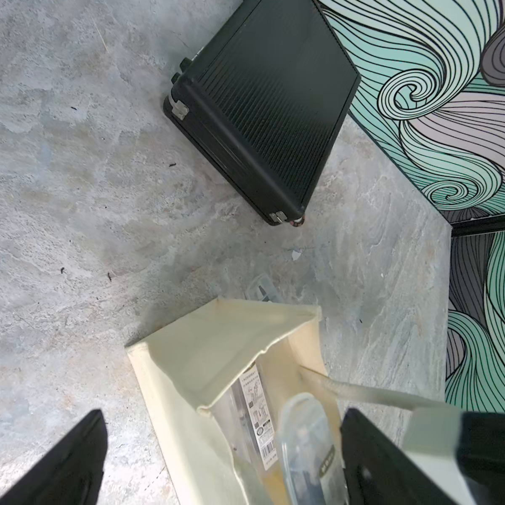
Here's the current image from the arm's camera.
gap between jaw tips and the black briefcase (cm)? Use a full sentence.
From the end effector fingertips to the black briefcase it is 34.1cm.

